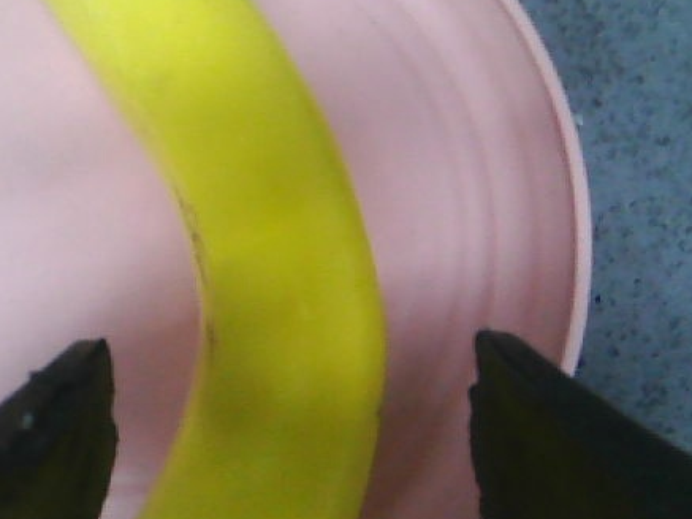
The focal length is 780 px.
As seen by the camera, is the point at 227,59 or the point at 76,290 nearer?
the point at 227,59

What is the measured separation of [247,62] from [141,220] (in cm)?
5.1

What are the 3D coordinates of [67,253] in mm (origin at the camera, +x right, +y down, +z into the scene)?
(-63, -1, 175)

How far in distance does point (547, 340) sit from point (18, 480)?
0.120 meters

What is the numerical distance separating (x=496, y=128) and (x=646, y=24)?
6.4 cm

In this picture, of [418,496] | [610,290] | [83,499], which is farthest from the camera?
[610,290]

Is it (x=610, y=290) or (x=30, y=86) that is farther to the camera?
(x=610, y=290)

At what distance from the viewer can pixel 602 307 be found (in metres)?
0.198

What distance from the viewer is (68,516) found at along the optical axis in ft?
0.301

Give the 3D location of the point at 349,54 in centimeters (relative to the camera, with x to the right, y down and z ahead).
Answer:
(0.1, -5.0, 18.9)

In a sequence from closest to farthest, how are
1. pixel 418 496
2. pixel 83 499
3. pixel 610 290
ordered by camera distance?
1. pixel 83 499
2. pixel 418 496
3. pixel 610 290

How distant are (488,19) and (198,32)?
0.070 m

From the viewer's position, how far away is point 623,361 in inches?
7.73

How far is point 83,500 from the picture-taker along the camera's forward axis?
9.7 centimetres

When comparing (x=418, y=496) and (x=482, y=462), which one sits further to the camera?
(x=418, y=496)

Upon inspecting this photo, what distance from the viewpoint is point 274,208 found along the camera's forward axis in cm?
14.4

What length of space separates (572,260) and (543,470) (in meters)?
0.085

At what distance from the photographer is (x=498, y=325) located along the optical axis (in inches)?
6.96

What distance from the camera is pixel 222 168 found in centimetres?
14.5

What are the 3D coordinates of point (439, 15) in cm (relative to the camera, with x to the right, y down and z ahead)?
(2.2, -5.8, 18.3)

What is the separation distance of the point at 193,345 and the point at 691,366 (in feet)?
0.393

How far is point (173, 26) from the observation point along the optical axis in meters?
0.147

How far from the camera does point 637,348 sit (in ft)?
0.648
